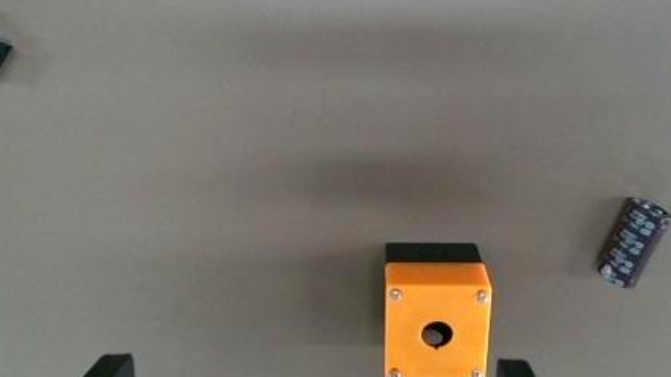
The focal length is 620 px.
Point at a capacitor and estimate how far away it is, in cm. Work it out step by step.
Position in the image: (641, 223)
Edges: (612, 282), (652, 202)
Span in pixels = √((652 - 612)² + (282 - 202)²) = 89 px
Real span ≈ 6.5 cm
Depth = focal length · real span / span in pixels = 620 · 6.5 / 89 = 45.3 cm
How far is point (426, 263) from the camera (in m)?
0.442
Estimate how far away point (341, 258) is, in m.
0.477
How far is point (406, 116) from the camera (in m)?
0.437
